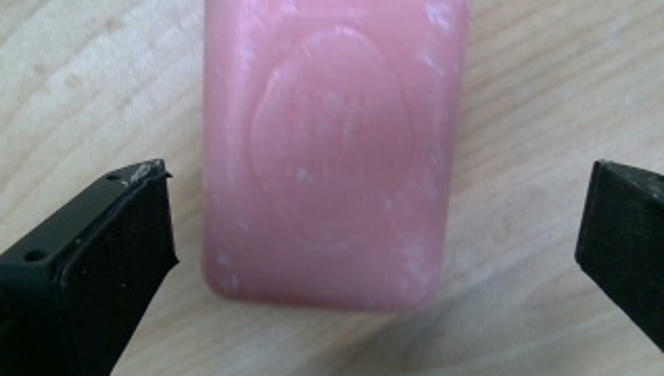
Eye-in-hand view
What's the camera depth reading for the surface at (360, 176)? 0.090 m
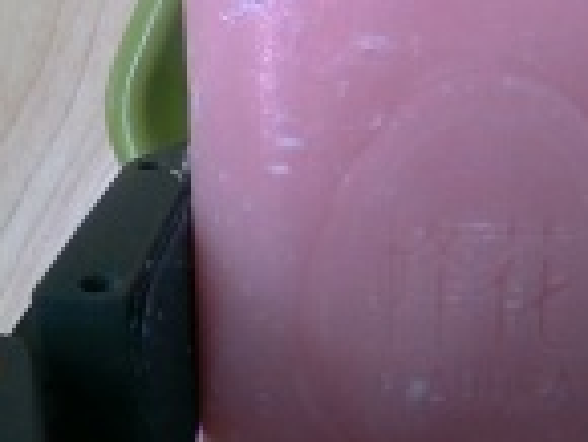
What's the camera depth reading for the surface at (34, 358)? 0.073 m
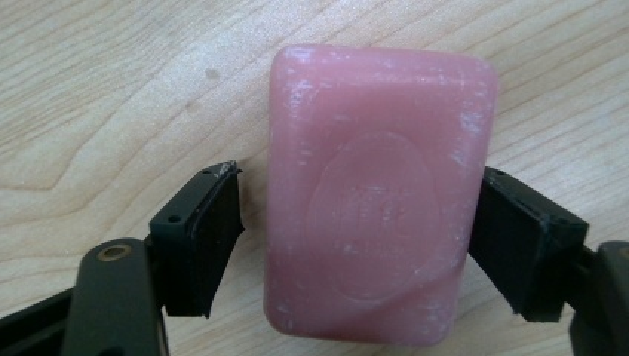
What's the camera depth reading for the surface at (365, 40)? 0.094 m
